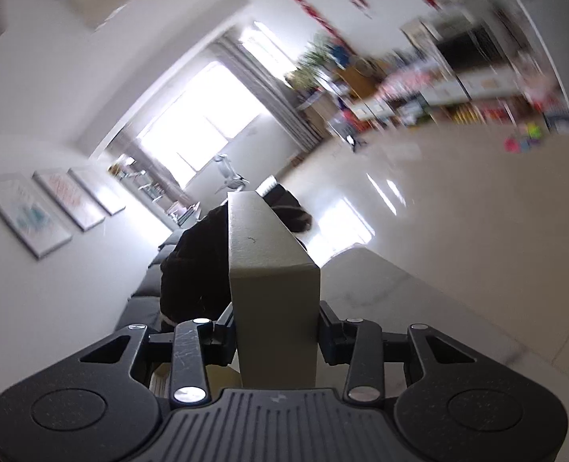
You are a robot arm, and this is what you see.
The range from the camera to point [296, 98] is 15.1 feet.
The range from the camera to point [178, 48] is 10.1 feet.
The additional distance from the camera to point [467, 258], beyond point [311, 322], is 3.3 feet.
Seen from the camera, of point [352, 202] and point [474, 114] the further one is point [352, 202].
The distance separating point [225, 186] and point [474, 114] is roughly 12.3 feet.
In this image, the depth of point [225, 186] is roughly 15.3 feet.
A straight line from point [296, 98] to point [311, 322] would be 16.4 feet long.
